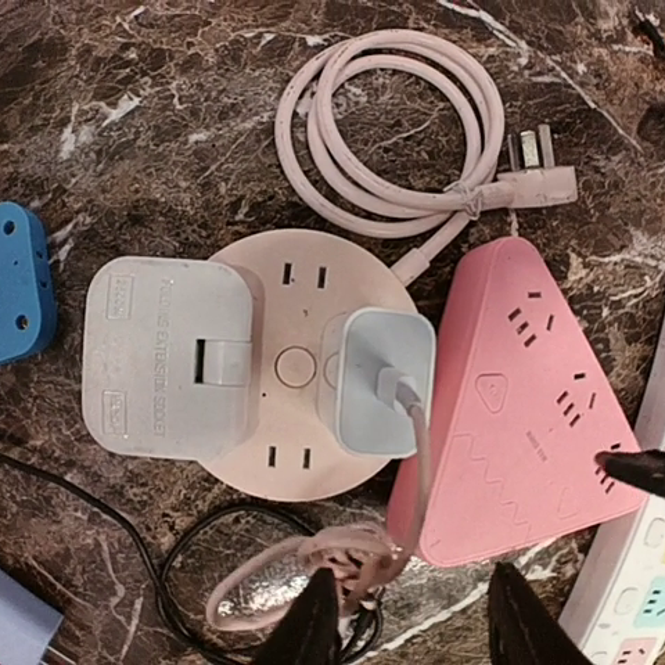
In a sideways sweep starting at the far left edge of the camera view, does the gripper line up with the plug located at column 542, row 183 after or before its current spot?
After
If sunlight bounced off a mirror at the blue block located at column 15, row 305 and landed on the plug, which way in the frame would the reflected light travel, left or right?
Right
If the left half of the photo were blacked out, could you still see the blue block located at column 15, row 305?
No
